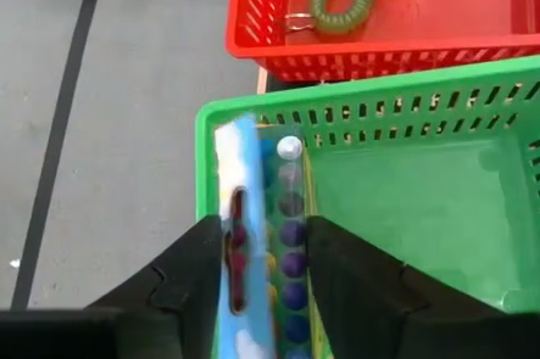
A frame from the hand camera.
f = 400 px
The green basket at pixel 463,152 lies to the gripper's right.
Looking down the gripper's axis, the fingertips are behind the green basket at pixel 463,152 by 0.083 m.
